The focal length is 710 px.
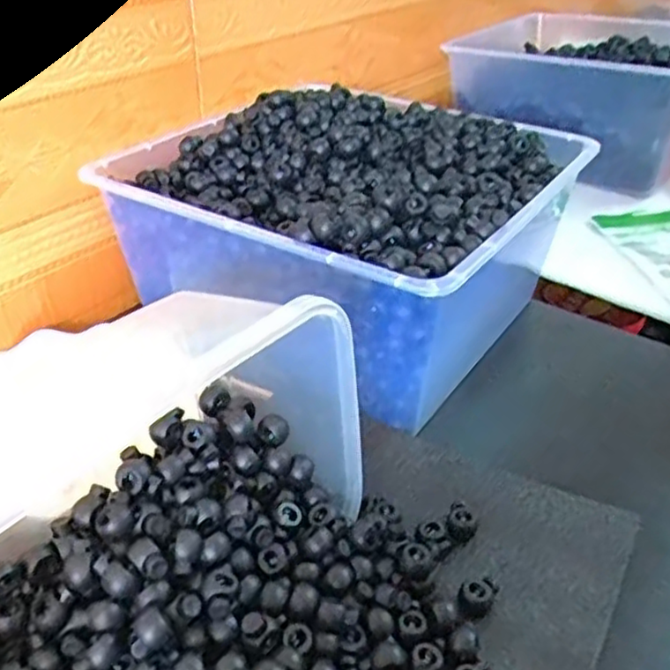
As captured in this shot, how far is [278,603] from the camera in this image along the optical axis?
33.9cm

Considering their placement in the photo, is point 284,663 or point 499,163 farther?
point 499,163

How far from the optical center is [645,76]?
70.5cm

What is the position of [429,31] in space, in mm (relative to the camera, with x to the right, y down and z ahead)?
(116, -372, 866)

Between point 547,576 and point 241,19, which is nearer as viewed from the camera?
point 547,576

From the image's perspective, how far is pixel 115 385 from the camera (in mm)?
422

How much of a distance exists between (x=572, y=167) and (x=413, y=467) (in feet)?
0.877

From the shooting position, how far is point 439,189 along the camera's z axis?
491 mm

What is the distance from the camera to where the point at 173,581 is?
329mm

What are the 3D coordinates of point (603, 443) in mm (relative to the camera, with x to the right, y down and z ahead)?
(191, 77, 502)

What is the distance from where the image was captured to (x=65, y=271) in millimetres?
554

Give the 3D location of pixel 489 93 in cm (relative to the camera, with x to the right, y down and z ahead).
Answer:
(17.9, -28.0, 82.0)

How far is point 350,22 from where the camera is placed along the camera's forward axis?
72.9 cm

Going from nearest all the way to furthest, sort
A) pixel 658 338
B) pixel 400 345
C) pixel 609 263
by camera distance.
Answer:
pixel 400 345, pixel 658 338, pixel 609 263

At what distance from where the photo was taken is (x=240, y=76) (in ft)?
2.076

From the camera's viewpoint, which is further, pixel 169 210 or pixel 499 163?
pixel 499 163

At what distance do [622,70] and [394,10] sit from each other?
0.254 m

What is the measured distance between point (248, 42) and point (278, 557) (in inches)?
18.01

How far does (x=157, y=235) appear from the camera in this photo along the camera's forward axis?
500mm

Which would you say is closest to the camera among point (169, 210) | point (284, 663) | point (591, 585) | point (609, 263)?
point (284, 663)

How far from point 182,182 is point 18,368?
18.3cm

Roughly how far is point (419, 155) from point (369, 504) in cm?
28.5

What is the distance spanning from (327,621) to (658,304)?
0.446m
